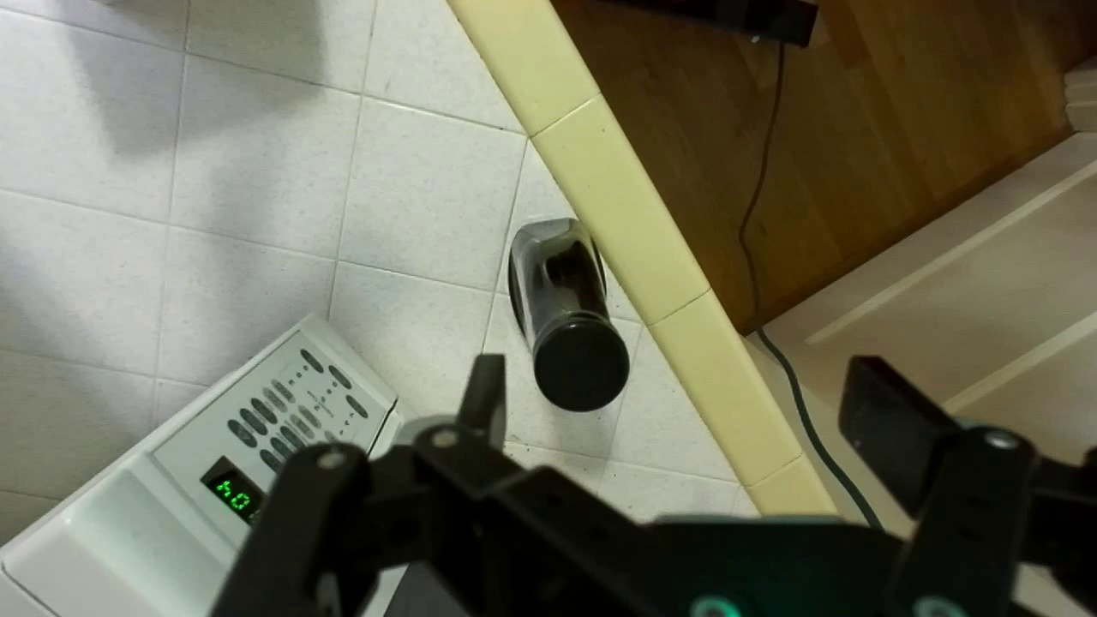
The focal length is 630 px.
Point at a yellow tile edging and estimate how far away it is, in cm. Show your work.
Position in the image: (639, 227)
Endpoints: (612, 273), (680, 233)
Apparent size = √((680 − 612)² + (273 − 233)²) = 79 px
Real size ≈ 5.4 cm
Depth = focal length × real size ÷ apparent size = 630 × 5.4 ÷ 79 = 43.1 cm
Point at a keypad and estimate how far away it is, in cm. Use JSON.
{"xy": [294, 419], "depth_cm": 30.7}
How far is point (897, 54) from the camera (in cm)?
123.6
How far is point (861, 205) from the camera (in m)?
1.316
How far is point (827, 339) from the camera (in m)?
1.216
